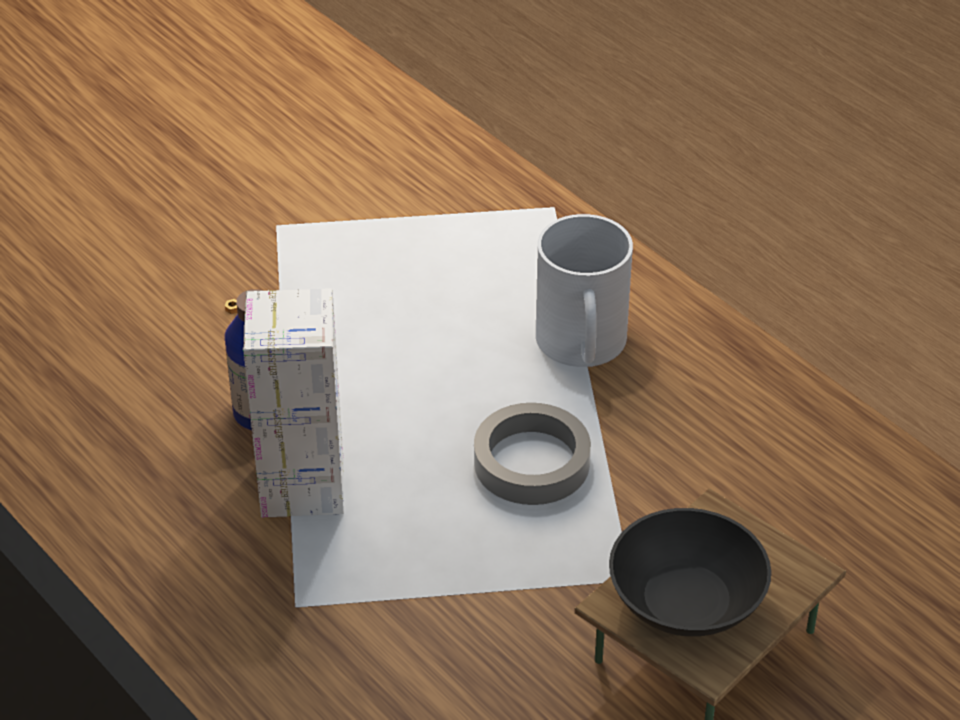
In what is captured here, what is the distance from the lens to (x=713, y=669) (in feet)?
5.13

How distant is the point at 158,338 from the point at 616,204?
1.31 meters

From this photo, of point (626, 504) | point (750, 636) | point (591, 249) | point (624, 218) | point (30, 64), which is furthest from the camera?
point (624, 218)

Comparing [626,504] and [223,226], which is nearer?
[626,504]

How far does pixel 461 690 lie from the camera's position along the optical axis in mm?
1638

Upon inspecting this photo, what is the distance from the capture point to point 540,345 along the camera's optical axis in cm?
192.5

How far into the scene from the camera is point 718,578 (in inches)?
63.99

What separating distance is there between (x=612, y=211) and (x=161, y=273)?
123.1 cm

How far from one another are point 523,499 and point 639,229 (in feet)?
4.47

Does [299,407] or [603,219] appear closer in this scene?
[299,407]

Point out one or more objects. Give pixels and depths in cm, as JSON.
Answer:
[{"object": "mug", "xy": [583, 301], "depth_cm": 185.6}]

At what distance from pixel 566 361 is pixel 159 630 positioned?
1.521ft

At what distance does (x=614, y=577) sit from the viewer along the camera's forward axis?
1.58 m

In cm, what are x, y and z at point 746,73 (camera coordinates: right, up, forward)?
(43.5, 46.8, 338.3)

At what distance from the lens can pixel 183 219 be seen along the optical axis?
6.788ft

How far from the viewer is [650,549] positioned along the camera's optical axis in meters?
1.63

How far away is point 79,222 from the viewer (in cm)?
206.6

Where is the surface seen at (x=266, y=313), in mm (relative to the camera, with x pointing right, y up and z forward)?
(-172, 37, 1671)
